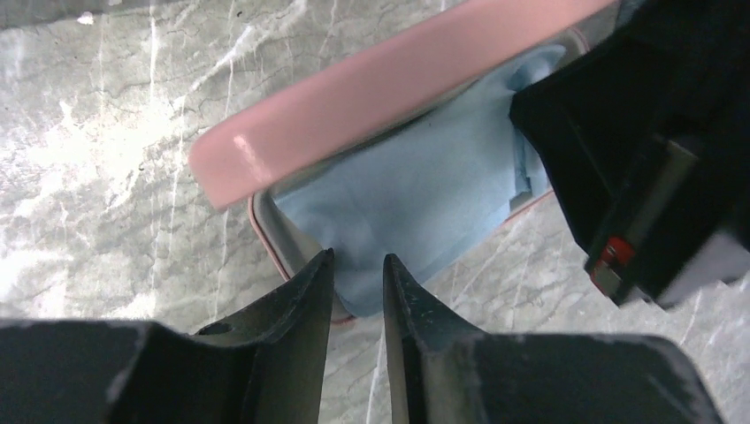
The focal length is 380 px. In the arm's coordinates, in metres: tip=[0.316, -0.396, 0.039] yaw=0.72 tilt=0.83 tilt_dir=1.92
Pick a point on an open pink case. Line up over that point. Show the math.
Open pink case: pixel (265, 230)
Going straight down, the gripper lands at: (352, 255)
Error right in the image ≈ -0.033 m
Error up in the image ≈ 0.009 m
Image right, in the arm's axes = (cos(yaw), sin(yaw)) = (cos(0.72), sin(0.72)) = (0.752, 0.659)
Image up, in the arm's axes = (-sin(yaw), cos(yaw)) = (-0.659, 0.752)
Move = error right * image right + error up * image up = -0.033 * (0.752, 0.659) + 0.009 * (-0.659, 0.752) = (-0.031, -0.015) m
Goal = tip + move = (0.316, -0.396) + (-0.031, -0.015) = (0.285, -0.411) m
Length of the move = sqrt((-0.031)^2 + (-0.015)^2) = 0.034 m
Lined up already (within 0.02 m)? 0.034 >= 0.02, so no
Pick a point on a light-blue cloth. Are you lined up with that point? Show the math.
Light-blue cloth: pixel (424, 194)
Going straight down, the gripper lands at: (352, 255)
Error right in the image ≈ 0.030 m
Error up in the image ≈ 0.024 m
Image right, in the arm's axes = (cos(yaw), sin(yaw)) = (cos(0.72), sin(0.72)) = (0.752, 0.659)
Image up, in the arm's axes = (-sin(yaw), cos(yaw)) = (-0.659, 0.752)
Move = error right * image right + error up * image up = 0.030 * (0.752, 0.659) + 0.024 * (-0.659, 0.752) = (0.007, 0.038) m
Goal = tip + move = (0.316, -0.396) + (0.007, 0.038) = (0.323, -0.358) m
Length of the move = sqrt(0.007^2 + 0.038^2) = 0.039 m
Lined up (within 0.02 m)? 0.039 >= 0.02, so no
